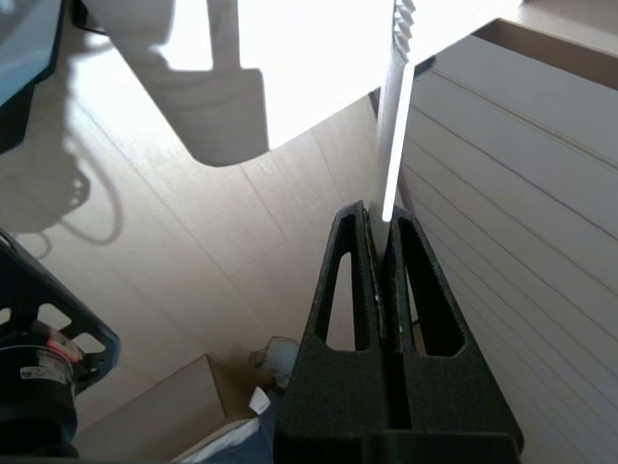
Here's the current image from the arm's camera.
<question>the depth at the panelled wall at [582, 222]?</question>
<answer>0.647 m</answer>
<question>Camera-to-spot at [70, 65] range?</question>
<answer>0.863 m</answer>
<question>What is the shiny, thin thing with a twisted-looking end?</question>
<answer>It is a slender metal tool or utensil.</answer>
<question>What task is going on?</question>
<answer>Gripping a thin metal tool</answer>
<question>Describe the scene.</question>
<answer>A black two-fingered gripper holds a slim, shiny metal object above a pale tiled or planked floor. A bright white surface is at the top, with white panelling on the right and a cardboard-coloured box near the bottom. Part of another black mechanical device shows at the lower left.</answer>
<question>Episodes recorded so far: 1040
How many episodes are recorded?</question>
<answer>1040 episodes</answer>
